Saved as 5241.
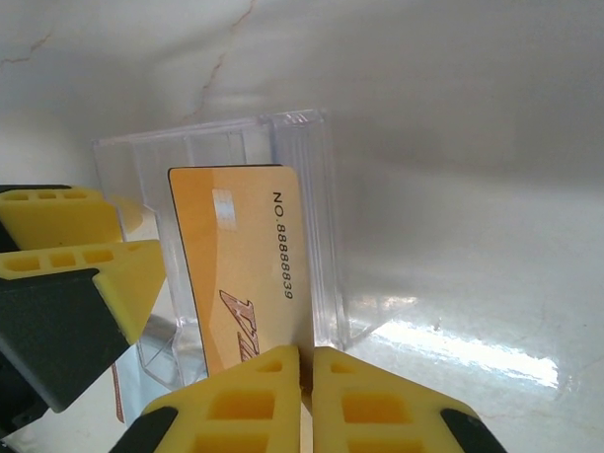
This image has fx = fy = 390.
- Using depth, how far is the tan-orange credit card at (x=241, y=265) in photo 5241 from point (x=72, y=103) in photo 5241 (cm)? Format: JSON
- {"estimate_cm": 19}
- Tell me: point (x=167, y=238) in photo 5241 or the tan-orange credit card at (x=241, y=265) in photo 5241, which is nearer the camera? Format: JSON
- {"estimate": "tan-orange credit card at (x=241, y=265) in photo 5241"}
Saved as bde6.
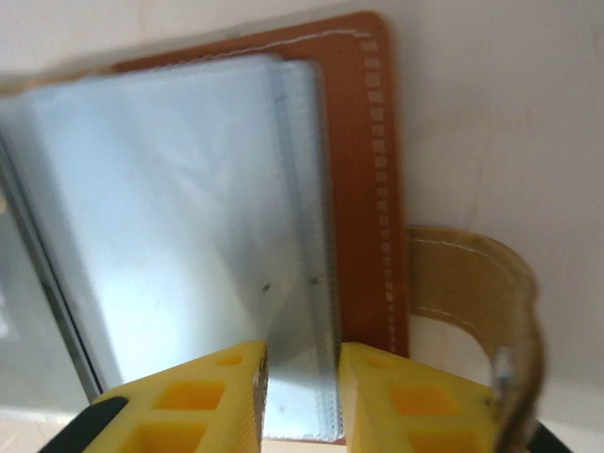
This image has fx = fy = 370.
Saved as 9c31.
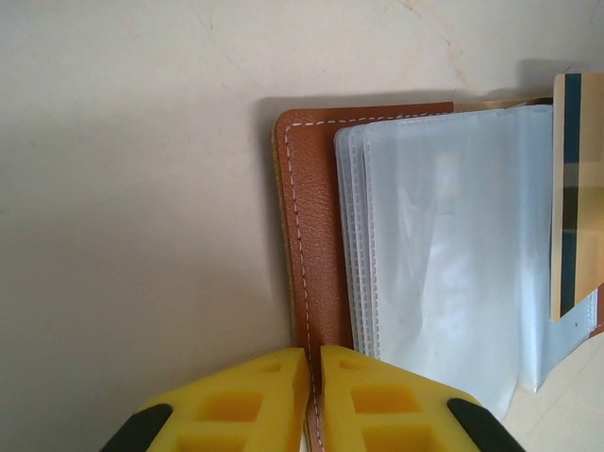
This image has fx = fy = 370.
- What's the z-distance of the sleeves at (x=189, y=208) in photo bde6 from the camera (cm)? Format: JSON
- {"estimate_cm": 8}
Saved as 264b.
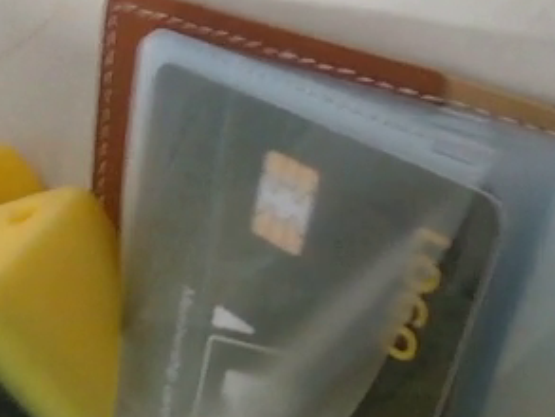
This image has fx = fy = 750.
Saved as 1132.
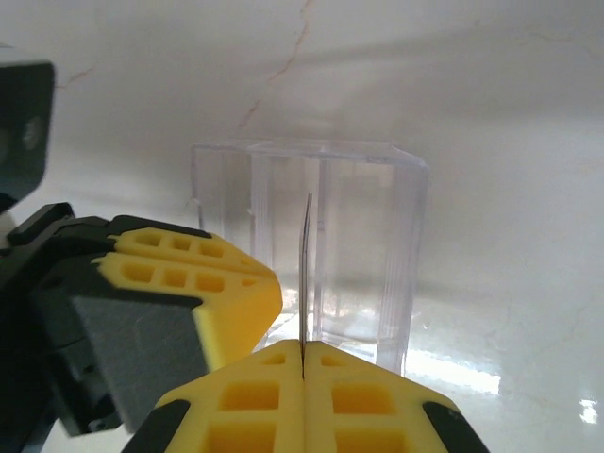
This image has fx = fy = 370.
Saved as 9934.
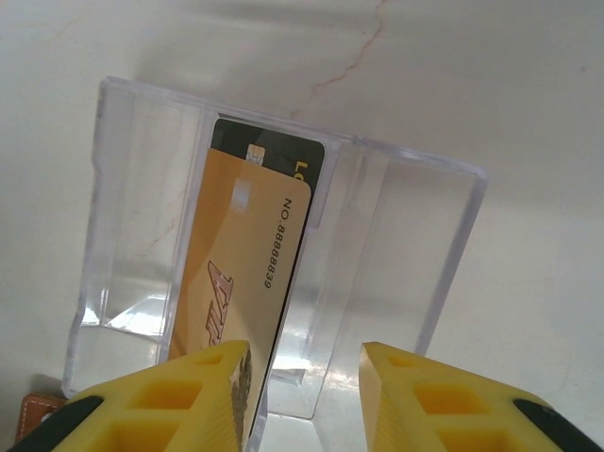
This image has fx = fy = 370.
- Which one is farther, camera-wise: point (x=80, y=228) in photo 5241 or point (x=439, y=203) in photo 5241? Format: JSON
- {"estimate": "point (x=80, y=228) in photo 5241"}
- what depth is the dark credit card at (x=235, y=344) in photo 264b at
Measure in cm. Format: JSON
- {"estimate_cm": 10}
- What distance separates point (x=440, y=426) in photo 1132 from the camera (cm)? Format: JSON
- {"estimate_cm": 6}
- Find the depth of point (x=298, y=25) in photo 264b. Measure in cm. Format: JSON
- {"estimate_cm": 10}
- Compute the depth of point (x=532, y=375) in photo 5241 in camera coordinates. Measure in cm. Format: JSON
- {"estimate_cm": 13}
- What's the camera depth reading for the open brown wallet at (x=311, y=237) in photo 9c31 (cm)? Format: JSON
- {"estimate_cm": 9}
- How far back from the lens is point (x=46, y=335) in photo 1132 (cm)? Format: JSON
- {"estimate_cm": 11}
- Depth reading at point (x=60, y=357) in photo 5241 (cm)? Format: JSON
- {"estimate_cm": 14}
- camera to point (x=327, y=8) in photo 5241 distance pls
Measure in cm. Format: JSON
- {"estimate_cm": 13}
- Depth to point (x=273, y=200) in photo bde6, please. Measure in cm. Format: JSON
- {"estimate_cm": 8}
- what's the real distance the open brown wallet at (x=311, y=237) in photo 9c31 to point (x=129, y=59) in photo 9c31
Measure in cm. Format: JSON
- {"estimate_cm": 5}
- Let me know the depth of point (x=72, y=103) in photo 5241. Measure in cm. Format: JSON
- {"estimate_cm": 22}
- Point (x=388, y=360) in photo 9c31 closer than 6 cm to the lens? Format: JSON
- {"estimate": false}
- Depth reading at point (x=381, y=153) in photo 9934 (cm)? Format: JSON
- {"estimate_cm": 14}
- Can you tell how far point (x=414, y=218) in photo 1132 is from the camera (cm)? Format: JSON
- {"estimate_cm": 17}
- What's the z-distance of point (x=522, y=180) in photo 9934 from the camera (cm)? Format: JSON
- {"estimate_cm": 14}
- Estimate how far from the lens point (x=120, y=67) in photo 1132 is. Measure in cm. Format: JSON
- {"estimate_cm": 23}
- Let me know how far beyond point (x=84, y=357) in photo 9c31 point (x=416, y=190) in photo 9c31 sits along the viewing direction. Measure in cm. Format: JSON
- {"estimate_cm": 2}
